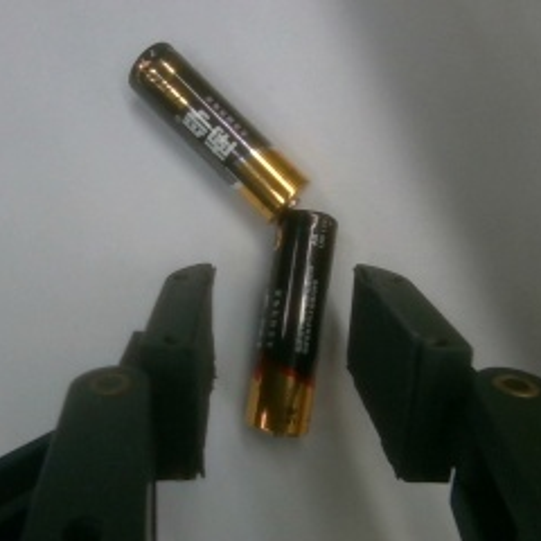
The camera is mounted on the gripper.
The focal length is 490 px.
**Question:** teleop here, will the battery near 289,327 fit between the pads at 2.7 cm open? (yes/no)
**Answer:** yes

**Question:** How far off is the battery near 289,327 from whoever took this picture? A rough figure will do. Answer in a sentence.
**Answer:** From the lens, the battery near 289,327 is about 10 cm away.

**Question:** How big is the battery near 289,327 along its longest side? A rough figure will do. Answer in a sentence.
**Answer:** Measured end to end, the battery near 289,327 is approximately 5 cm.

